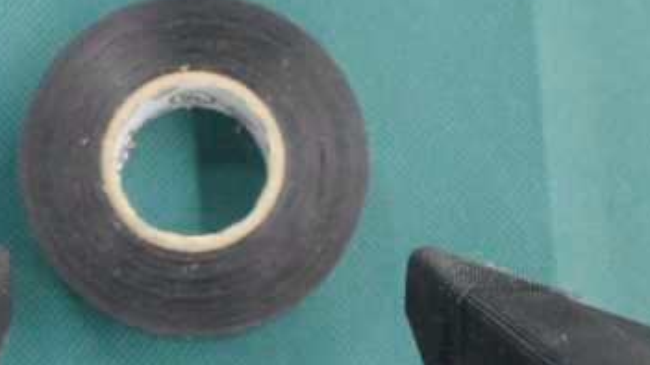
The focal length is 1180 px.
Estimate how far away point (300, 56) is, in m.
0.237
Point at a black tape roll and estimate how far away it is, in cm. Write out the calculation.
Position in the image: (169, 52)
Edge pixels: (21, 164), (367, 164)
Size in pixels = 367 - 21 = 346 px
Real size ≈ 6.9 cm
Depth = focal length × real size / size in pixels = 1180 × 6.9 / 346 = 23.5 cm
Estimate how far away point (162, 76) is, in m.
0.238
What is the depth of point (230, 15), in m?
0.238
